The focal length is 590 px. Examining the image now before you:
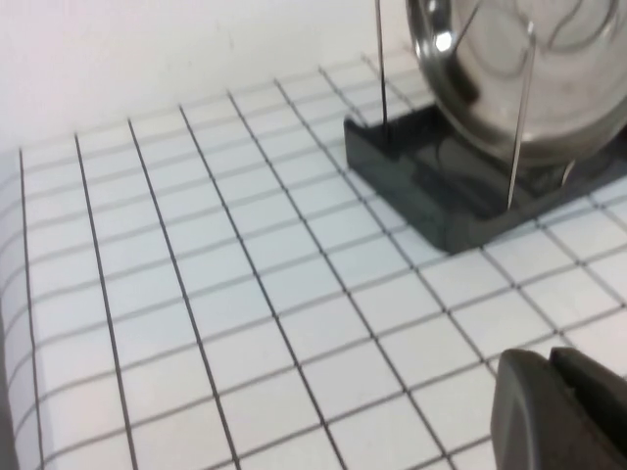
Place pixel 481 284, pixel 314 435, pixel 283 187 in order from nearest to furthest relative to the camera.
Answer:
pixel 314 435, pixel 481 284, pixel 283 187

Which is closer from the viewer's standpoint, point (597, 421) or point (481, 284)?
point (597, 421)

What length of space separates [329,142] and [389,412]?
0.25 m

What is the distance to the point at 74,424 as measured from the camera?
1.054ft

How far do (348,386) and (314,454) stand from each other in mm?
43

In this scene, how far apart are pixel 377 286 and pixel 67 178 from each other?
0.28 metres

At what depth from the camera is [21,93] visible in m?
0.49

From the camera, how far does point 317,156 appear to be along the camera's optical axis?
483 millimetres

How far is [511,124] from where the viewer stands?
394 millimetres

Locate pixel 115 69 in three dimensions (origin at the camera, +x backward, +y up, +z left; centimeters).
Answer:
(-51.4, 15.1, 16.9)

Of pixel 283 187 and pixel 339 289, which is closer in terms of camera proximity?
pixel 339 289

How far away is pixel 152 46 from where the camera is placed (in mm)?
515

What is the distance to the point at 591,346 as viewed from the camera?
1.091 ft

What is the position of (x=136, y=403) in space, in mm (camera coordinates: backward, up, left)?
(-328, -88, 96)

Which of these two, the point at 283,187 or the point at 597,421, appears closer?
the point at 597,421

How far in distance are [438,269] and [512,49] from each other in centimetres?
14.9

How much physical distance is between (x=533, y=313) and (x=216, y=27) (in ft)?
1.19

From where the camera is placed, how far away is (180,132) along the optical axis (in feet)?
1.71

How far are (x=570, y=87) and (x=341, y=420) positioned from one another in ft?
0.79

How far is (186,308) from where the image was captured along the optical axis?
37.5 centimetres

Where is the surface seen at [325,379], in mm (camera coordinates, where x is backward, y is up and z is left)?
(-329, -76, -8)

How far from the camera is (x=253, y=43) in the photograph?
550mm

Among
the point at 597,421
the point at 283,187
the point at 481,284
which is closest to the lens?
the point at 597,421
